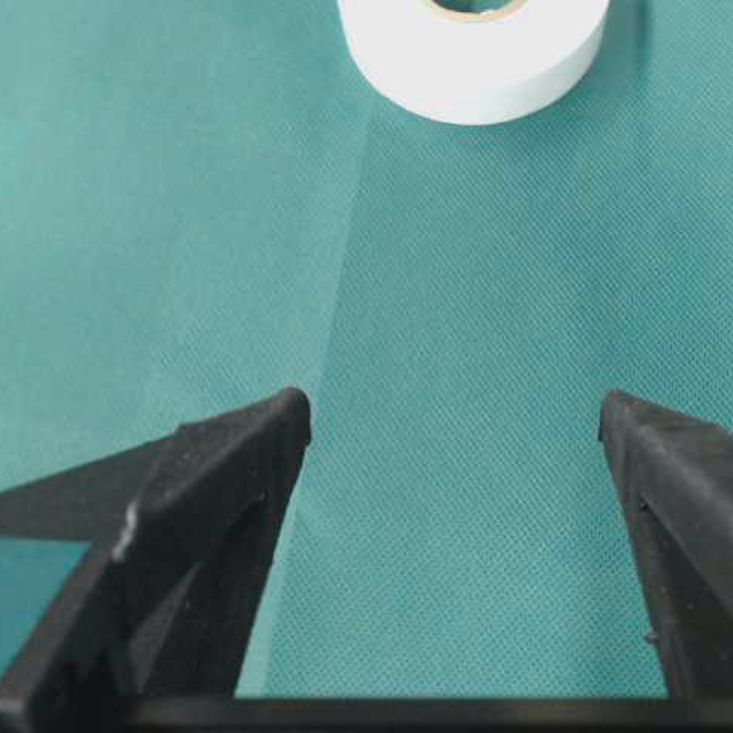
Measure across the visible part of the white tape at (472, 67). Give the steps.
Real size: about 6.6 cm
Edge pixels: (355, 62), (591, 62)
Apparent size = 591 - 355 = 236 px
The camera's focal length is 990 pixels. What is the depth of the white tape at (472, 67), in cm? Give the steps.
Distance = focal length * real size / apparent size = 990 * 6.6 / 236 = 27.7 cm
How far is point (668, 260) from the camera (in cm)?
26.3
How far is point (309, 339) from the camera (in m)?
0.259
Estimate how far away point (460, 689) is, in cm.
23.2
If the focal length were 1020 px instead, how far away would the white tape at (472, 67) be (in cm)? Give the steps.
Distance = focal length * real size / apparent size = 1020 * 6.6 / 236 = 28.5 cm
